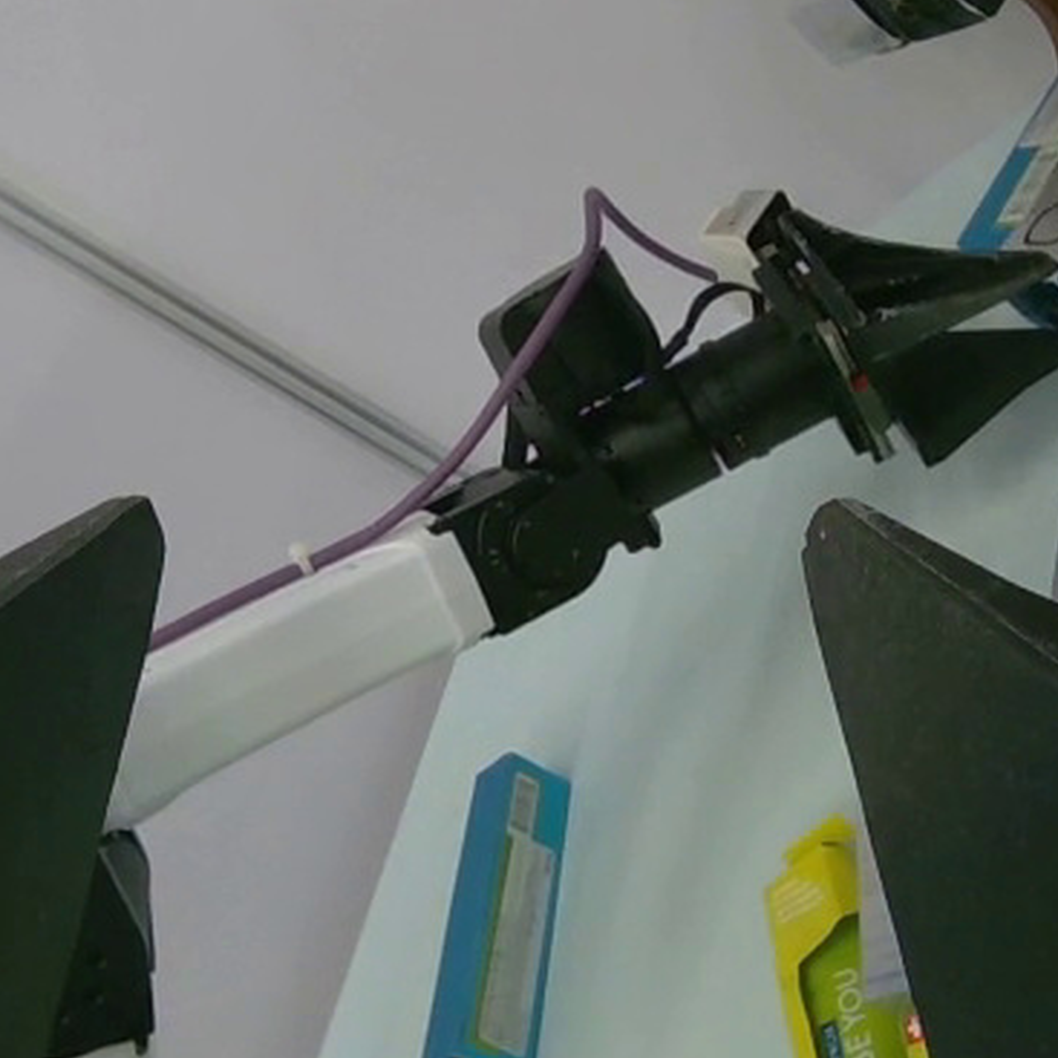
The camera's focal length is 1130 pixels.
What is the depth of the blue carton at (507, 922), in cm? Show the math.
Real span: about 5.8 cm
Edge pixels: (451, 915), (551, 929)
Apparent span = sqrt((551 - 451)^2 + (929 - 915)^2) = 101 px
Depth = focal length * real span / apparent span = 1130 * 5.8 / 101 = 64.9 cm
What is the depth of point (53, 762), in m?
0.115
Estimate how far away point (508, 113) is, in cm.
81.8
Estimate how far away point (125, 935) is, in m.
0.426
